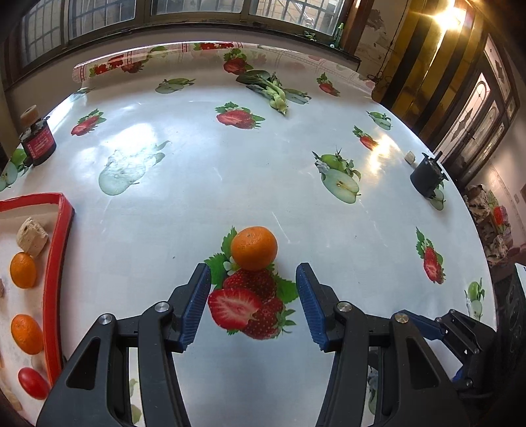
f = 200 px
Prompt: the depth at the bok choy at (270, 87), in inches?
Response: 13.4 in.

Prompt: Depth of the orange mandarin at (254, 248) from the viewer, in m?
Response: 0.142 m.

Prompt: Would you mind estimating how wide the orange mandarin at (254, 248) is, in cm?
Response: 3.5 cm.

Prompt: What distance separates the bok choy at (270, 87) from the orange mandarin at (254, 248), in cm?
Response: 34.1 cm.

